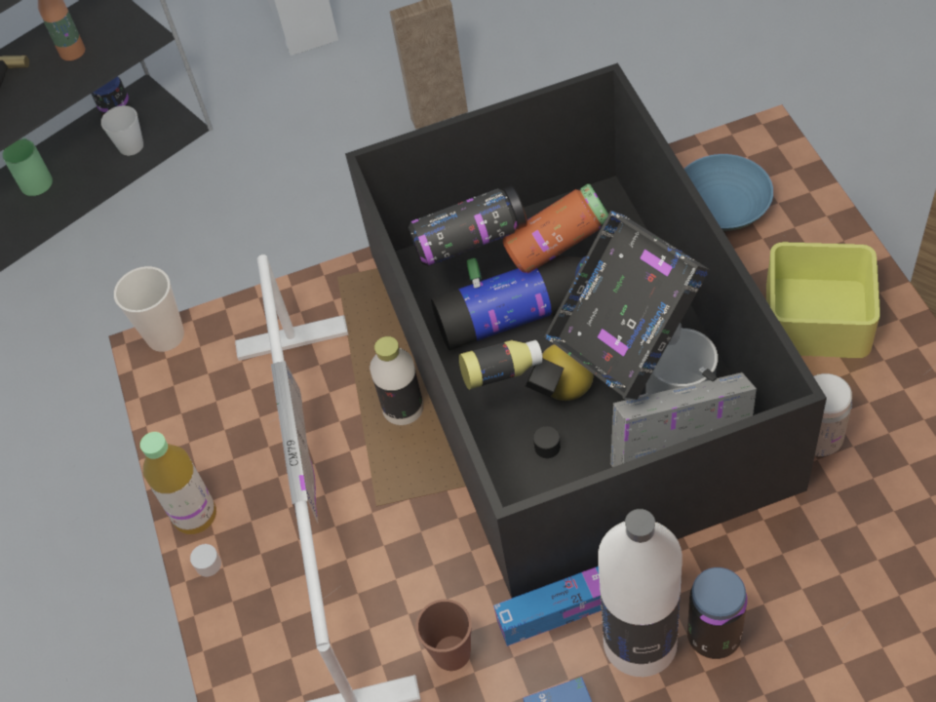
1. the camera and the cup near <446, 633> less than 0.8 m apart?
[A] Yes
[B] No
B
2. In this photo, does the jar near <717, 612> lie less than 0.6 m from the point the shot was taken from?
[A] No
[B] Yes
A
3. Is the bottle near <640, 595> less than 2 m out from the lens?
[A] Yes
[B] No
A
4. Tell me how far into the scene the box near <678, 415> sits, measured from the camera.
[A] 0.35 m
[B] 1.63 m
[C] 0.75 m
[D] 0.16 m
B
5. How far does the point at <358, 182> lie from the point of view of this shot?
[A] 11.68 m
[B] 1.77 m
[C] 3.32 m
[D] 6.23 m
B
